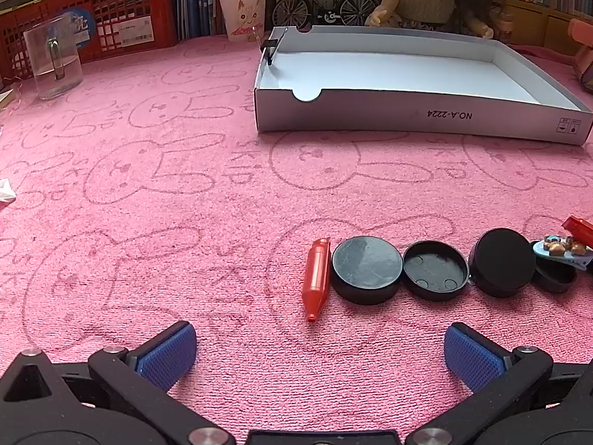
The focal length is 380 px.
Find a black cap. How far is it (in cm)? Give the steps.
Pixel: (366, 266)
Opposite edges: (330, 269), (402, 271)
Span in the image = √((402 - 330)² + (271 - 269)²) = 72 px
Actual span ≈ 3.3 cm
Depth = focal length × actual span / span in the image = 380 × 3.3 / 72 = 17.4 cm
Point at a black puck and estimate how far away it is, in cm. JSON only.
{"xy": [502, 257], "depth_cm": 17.0}
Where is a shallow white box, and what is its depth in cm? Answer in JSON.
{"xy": [329, 77], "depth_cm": 36.8}
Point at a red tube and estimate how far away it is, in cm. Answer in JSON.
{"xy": [318, 266], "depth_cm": 17.2}
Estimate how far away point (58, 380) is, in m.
0.067
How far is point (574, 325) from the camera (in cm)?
15.8
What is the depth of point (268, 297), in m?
0.172
